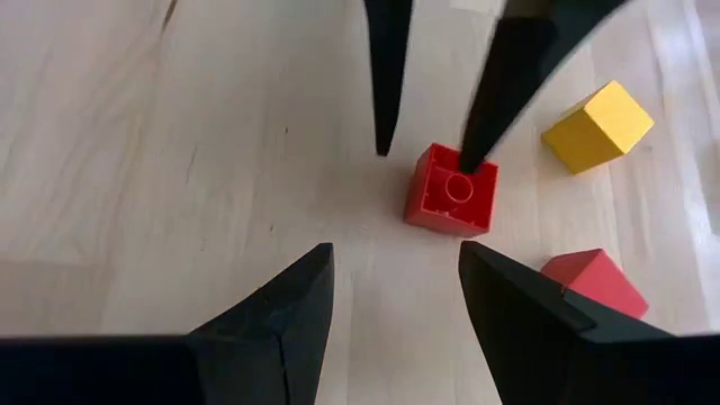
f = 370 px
The yellow cube at column 596, row 126 lands on which side, left or right, if the image is flipped side-to-side?

Left

Swinging the camera to the right, is the yellow cube at column 596, row 126 lost from view earlier or later than the middle of the current shot?

Later

